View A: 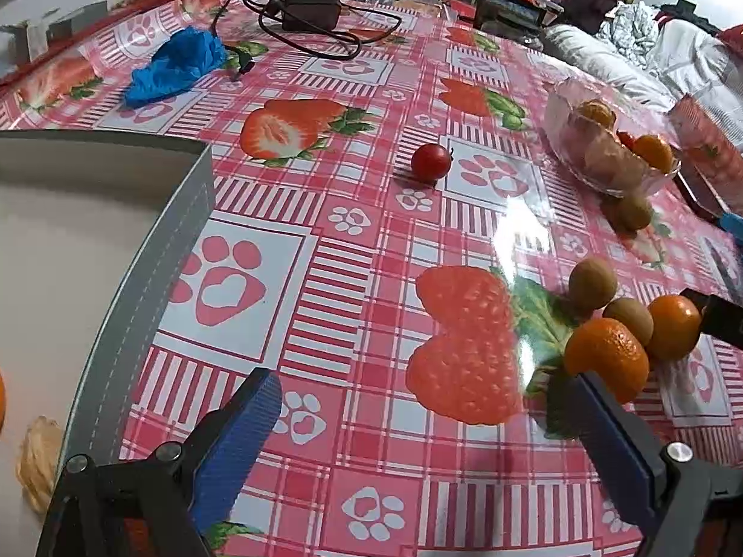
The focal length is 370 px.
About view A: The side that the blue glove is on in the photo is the left.
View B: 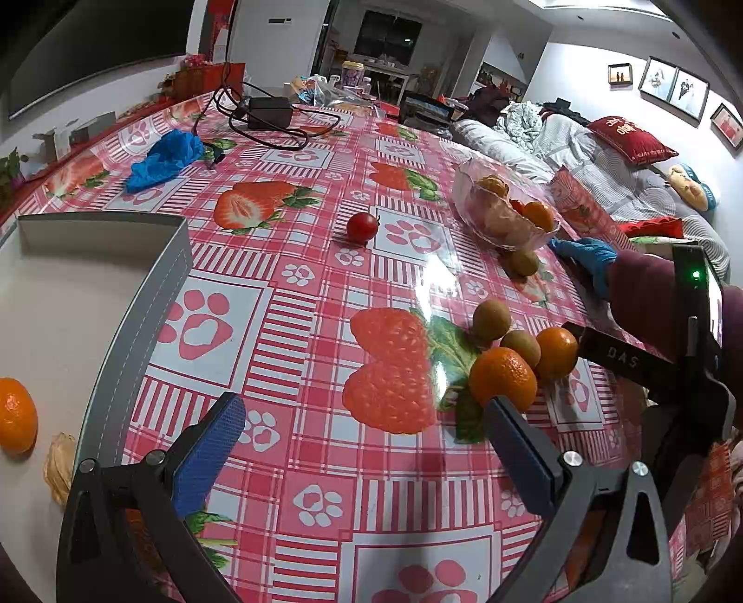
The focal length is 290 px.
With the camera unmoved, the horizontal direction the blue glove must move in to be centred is left.
